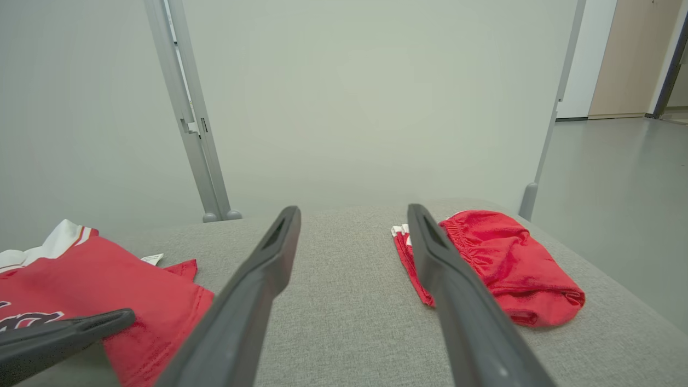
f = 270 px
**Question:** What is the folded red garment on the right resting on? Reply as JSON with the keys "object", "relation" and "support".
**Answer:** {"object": "folded red garment", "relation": "on", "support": "grey surface"}

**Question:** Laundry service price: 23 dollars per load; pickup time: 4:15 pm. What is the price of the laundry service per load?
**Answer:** The laundry service costs 23 dollars per load.

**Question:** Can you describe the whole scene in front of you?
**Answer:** I see a grey fabric-like surface with red-and-white clothing on it, a folded piece on the right and a looser piece with lettering on the left. Pale partition panels with metal posts stand behind it. On the far right there is a smooth grey floor leading to a white wall and a tan door-like panel.

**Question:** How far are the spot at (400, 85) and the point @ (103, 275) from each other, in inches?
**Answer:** Measured point to point, the spot at (400, 85) and the point @ (103, 275) are 26.9 in apart.

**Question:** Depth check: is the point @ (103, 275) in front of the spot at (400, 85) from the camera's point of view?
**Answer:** yes

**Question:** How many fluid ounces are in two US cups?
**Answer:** 16 fluid ounces

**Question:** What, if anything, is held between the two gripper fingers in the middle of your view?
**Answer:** Nothing, they're open and empty.

